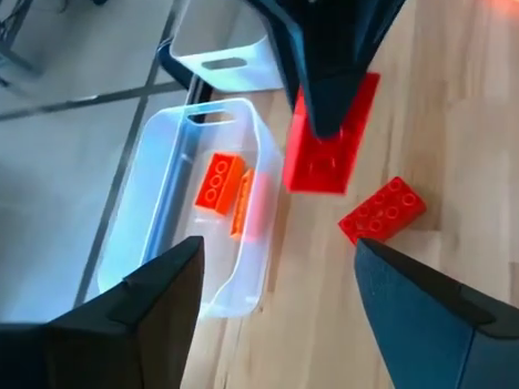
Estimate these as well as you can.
Judging by the picture, is the gripper right of the red block at (395, 206) or left of it?

left

If the orange block at (222, 178) moves to the left, does it get farther from the gripper? Reply YES or NO.

YES

